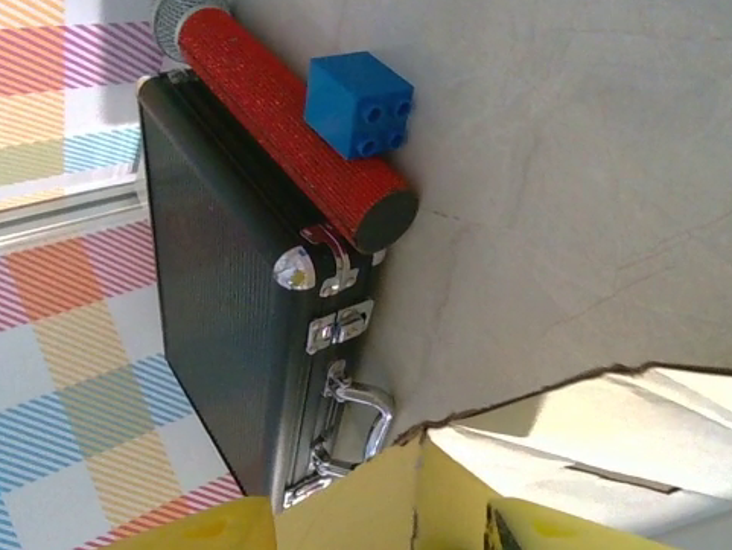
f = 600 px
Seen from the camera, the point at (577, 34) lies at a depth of 198 mm.
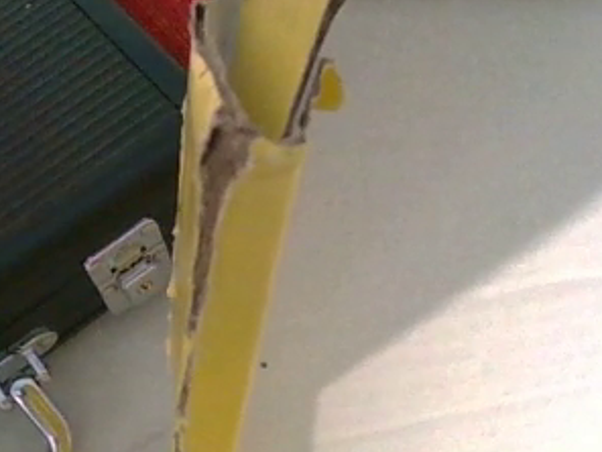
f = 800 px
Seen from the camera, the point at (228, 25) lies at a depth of 70 mm.
